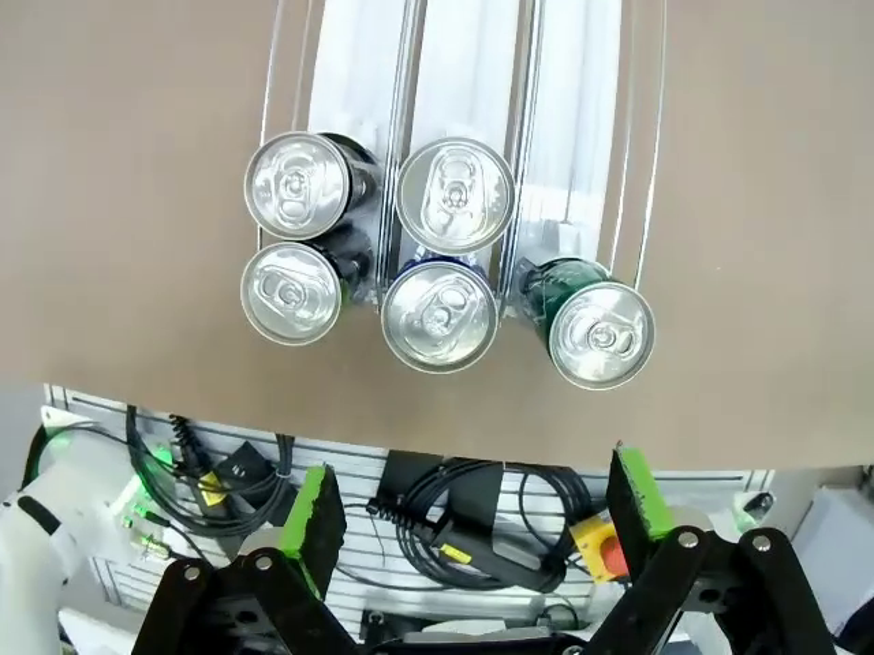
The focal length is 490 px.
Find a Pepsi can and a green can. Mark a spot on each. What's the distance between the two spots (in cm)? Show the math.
Pepsi can: pixel (290, 289), depth ≈ 23.2 cm
Green can: pixel (601, 332), depth ≈ 21.7 cm
Gap in the image plane ≈ 14.7 cm
Depth gap = 23.2 - 21.7 = 1.5 cm
Distance = √(gap in the image plane² + depth gap²) = √(14.7² + 1.5²) = 14.8 cm
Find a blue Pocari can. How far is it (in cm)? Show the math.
Pixel: (437, 318)
Opposite edges: (381, 316), (496, 316)
Apparent size = 496 - 381 = 115 px
True size ≈ 5.1 cm
Depth = focal length · true size / apparent size = 490 · 5.1 / 115 = 21.7 cm
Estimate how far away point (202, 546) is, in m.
0.593
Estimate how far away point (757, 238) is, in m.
0.340
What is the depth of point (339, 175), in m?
0.219
